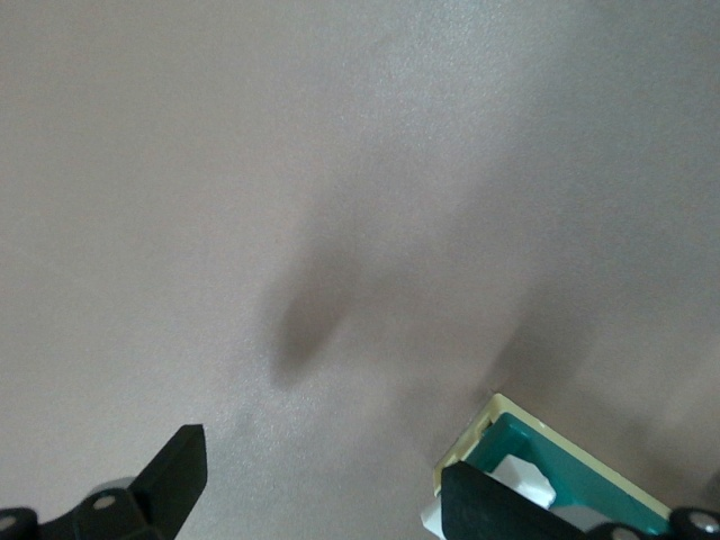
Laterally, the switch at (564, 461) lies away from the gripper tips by 7.8 centimeters right.
